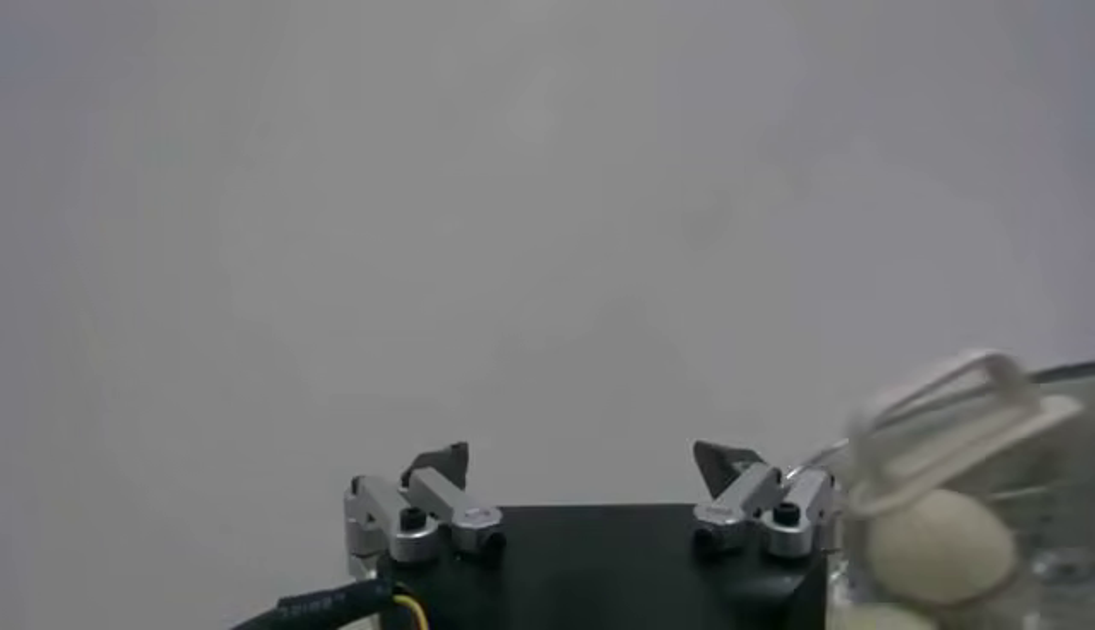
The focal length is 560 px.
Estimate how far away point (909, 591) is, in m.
0.322
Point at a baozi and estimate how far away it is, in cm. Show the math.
Pixel: (938, 545)
Opposite edges: (876, 580), (1002, 522)
Apparent size = sqrt((1002 - 876)^2 + (580 - 522)^2) = 139 px
Physical size: about 7.8 cm
Distance from the camera = focal length * physical size / apparent size = 560 * 7.8 / 139 = 31.4 cm
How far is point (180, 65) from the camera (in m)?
0.589
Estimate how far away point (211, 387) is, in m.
0.583
